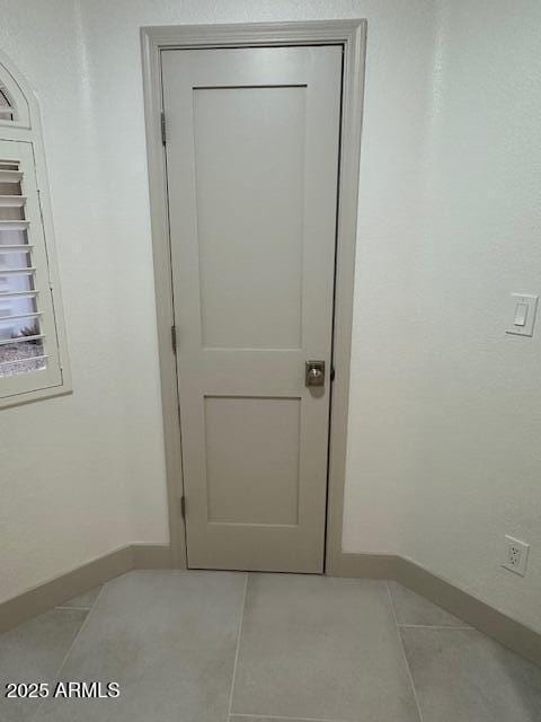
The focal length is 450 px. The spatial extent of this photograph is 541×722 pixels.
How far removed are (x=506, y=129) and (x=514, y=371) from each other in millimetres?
774

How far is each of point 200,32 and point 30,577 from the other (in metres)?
2.11

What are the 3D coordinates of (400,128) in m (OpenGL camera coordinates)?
(0.46, 0.82, -1.59)

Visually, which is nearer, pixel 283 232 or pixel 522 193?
pixel 522 193

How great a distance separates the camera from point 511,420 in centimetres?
156

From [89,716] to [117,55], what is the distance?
2203 millimetres

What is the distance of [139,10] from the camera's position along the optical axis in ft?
5.12

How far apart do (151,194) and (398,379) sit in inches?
46.6

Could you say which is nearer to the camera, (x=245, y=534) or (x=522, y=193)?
(x=522, y=193)

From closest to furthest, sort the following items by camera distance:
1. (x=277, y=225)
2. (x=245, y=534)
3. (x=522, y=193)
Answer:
(x=522, y=193) → (x=277, y=225) → (x=245, y=534)

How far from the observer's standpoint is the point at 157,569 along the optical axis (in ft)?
6.82

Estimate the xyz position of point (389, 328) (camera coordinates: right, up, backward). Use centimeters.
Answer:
(46, 12, -177)

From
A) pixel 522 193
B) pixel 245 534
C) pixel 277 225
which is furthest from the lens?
pixel 245 534

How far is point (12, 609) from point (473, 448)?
1.86 meters

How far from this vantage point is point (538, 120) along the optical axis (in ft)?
4.49

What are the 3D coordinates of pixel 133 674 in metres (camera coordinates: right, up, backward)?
(-0.47, -1.08, -1.57)

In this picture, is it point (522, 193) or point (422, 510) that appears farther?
point (422, 510)

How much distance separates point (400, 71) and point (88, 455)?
1850mm

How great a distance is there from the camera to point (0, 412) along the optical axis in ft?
5.34

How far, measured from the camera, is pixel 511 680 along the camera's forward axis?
1546mm

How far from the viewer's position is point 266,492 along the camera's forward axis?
1.99 meters

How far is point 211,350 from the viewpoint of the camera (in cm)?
184

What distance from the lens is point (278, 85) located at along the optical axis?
1.59m
